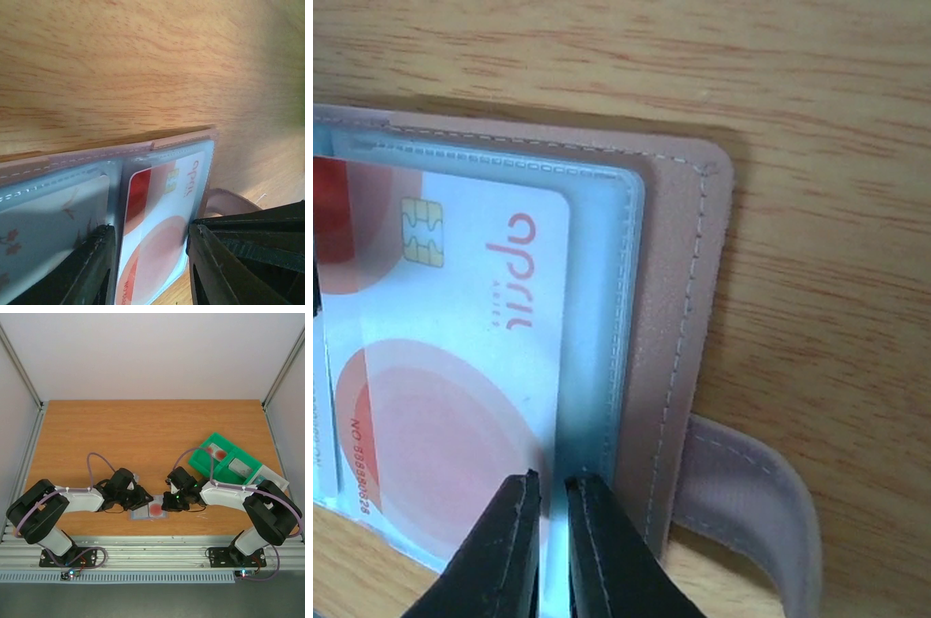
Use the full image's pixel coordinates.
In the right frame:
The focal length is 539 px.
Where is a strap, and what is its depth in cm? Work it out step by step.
Position in the image: (749, 501)
Endpoints: (685, 442), (821, 588)
Span in pixels = sqrt((821 - 685)^2 + (588 - 442)^2) = 200 px
Physical span: about 3.0 cm
Depth = focal length * physical span / span in pixels = 539 * 3.0 / 200 = 8.1 cm
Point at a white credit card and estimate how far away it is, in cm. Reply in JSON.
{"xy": [458, 329], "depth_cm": 9.4}
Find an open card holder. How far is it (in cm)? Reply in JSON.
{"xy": [675, 262], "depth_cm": 7.9}
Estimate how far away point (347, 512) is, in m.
0.132
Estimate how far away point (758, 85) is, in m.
0.067
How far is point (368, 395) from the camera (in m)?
0.112
